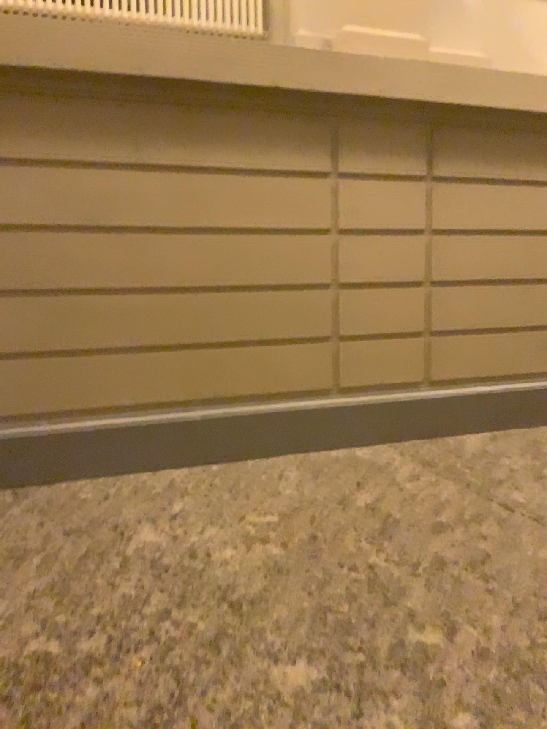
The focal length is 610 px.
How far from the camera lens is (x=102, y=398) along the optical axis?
3.08m

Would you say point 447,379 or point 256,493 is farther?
point 447,379

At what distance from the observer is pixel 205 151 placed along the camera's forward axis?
10.3 feet

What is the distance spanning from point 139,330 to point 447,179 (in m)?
2.03

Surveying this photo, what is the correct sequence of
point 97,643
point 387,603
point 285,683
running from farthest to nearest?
point 387,603, point 97,643, point 285,683

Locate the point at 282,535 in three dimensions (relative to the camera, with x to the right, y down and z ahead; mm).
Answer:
(37, 675, 2291)

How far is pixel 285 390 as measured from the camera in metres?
3.42

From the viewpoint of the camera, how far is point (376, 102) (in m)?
3.41

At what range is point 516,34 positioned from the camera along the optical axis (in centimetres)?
414

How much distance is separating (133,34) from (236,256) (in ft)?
3.78

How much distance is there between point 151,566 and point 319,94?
2532mm

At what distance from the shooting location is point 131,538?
230 cm

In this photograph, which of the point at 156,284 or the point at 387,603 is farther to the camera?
the point at 156,284

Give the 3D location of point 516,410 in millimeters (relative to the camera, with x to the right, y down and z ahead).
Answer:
(1514, 333, 3781)

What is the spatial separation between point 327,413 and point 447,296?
3.46 feet

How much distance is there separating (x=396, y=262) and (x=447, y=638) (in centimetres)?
238

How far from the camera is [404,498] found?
2670mm

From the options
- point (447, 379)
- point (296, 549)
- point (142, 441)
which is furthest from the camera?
point (447, 379)

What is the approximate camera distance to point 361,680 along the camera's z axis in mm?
1436

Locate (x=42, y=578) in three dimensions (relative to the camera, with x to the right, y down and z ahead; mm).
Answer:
(-758, 732, 2008)

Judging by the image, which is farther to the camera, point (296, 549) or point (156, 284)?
point (156, 284)

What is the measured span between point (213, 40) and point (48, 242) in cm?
129

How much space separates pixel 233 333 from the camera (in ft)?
10.8
